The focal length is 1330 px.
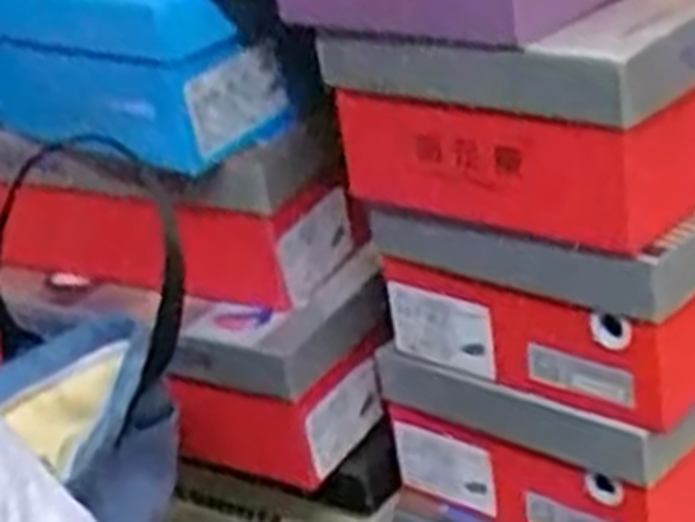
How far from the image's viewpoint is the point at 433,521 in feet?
2.954

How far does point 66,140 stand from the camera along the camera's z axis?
933 millimetres

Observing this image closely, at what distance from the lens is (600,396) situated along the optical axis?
761 mm

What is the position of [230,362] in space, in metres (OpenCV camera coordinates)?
(-0.077, 0.067, 0.889)

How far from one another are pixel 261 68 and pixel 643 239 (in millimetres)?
280

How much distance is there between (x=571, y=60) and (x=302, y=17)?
0.186m

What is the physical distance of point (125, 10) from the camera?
86.7cm

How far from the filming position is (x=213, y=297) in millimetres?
929

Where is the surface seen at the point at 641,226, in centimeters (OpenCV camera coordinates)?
(15.3, -1.8, 68.3)

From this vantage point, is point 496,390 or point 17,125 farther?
point 17,125

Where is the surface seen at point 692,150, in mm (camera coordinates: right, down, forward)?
(177, -57, 671)

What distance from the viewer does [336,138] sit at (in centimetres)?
82.6

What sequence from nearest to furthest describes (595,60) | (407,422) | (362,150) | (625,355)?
(595,60), (625,355), (362,150), (407,422)

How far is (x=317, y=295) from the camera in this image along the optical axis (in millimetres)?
908

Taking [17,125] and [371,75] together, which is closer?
[371,75]

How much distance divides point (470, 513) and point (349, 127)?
26.9 centimetres

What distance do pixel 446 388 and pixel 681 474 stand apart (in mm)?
162

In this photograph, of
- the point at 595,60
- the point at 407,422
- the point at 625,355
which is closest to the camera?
the point at 595,60

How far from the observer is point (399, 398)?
890mm

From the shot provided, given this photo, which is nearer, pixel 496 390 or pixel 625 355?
pixel 625 355

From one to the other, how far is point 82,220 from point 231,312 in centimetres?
13.4

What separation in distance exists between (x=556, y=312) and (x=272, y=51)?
24.1 centimetres

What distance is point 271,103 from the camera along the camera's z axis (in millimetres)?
854
